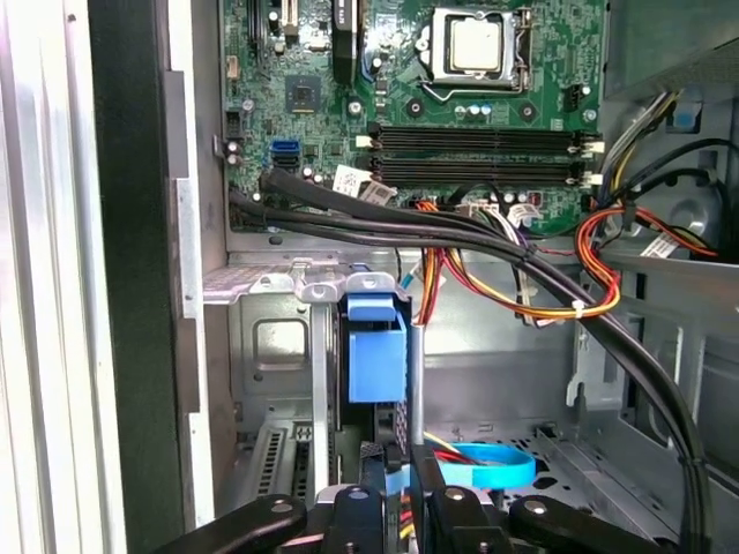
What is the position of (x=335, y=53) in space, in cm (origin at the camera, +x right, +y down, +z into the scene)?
(-1.7, -11.3, 22.4)

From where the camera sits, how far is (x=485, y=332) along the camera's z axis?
338mm

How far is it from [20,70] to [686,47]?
39.9cm

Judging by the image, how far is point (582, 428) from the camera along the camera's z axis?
0.34 meters

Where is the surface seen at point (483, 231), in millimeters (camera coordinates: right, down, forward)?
(62, -28, 251)

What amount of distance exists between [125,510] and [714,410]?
27.3 centimetres

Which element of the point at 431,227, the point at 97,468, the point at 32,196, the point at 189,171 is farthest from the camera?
the point at 97,468

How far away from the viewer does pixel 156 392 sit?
0.14 meters

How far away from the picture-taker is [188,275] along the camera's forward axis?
0.15m

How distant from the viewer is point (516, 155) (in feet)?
1.00

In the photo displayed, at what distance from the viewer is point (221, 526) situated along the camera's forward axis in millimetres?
94

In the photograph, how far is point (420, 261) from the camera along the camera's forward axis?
25.7 cm

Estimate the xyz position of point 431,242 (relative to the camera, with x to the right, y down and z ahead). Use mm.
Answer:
(32, -21, 239)

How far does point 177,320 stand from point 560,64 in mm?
292

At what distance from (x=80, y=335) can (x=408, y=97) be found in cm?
27.5

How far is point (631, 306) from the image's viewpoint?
0.28 metres

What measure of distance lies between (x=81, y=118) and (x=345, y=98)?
17.5 cm

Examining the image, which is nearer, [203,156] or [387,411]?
[387,411]

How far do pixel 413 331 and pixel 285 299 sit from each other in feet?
0.52

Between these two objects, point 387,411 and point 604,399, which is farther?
point 604,399

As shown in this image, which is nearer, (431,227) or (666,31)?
(431,227)

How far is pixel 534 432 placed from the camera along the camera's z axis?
0.35 meters

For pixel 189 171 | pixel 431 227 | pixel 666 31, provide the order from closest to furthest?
pixel 189 171 < pixel 431 227 < pixel 666 31
